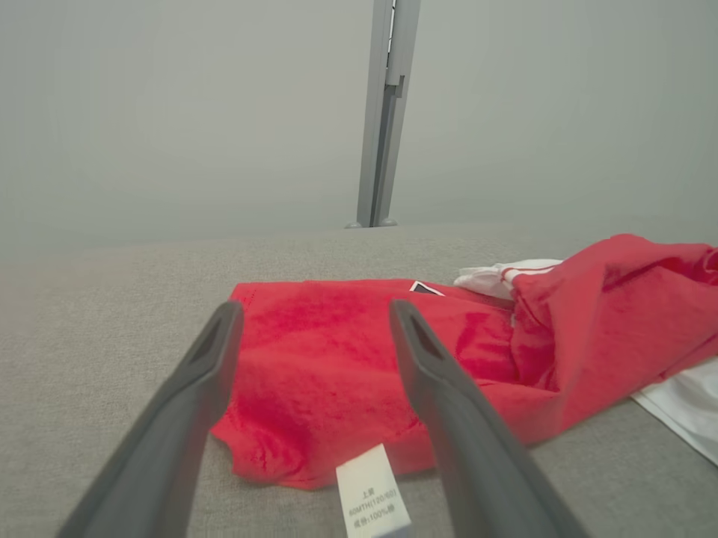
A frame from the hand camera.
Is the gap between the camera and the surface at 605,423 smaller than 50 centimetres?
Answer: Yes
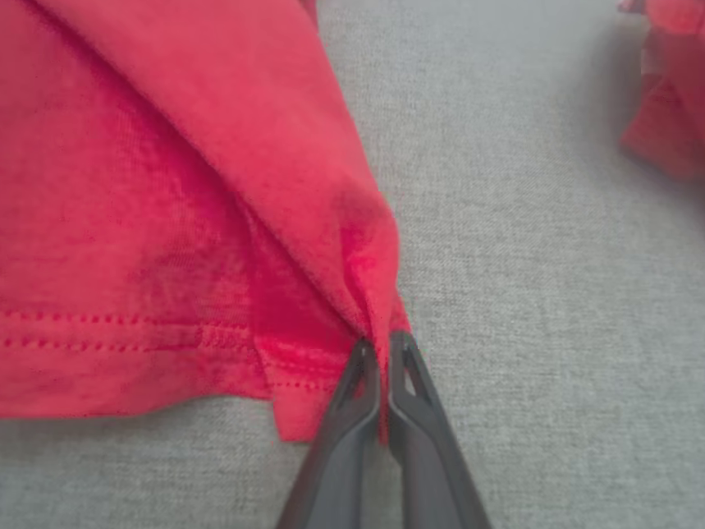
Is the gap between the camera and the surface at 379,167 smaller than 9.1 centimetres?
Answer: No
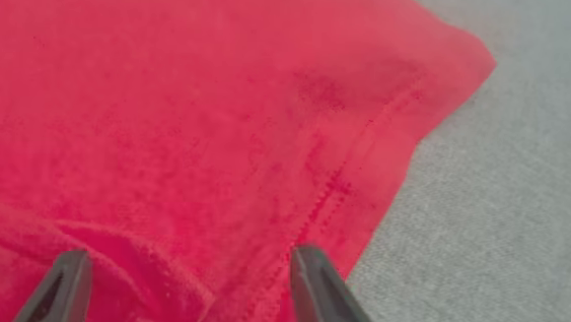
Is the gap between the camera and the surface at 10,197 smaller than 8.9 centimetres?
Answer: No
